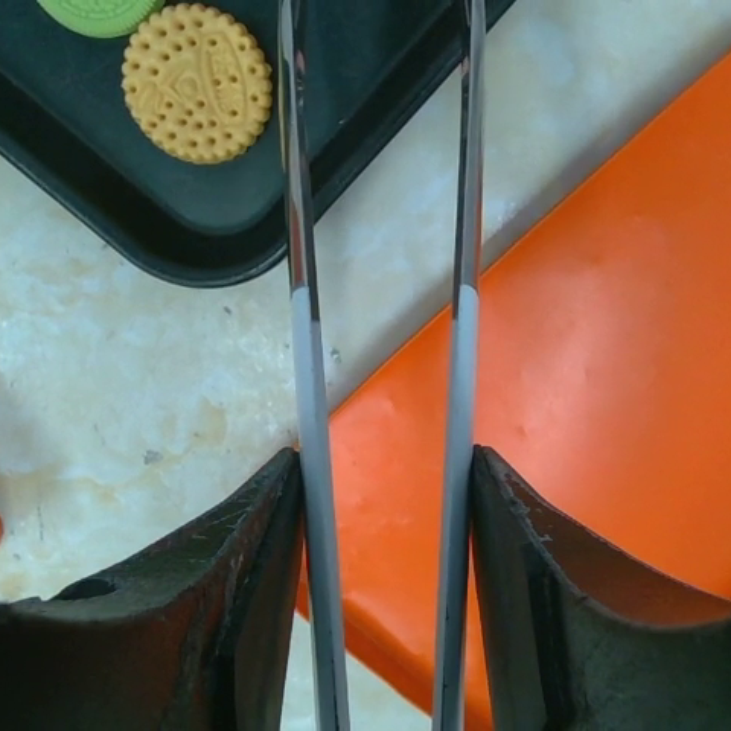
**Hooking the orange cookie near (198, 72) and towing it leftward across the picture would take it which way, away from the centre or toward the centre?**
away from the centre

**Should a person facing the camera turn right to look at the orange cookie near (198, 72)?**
yes

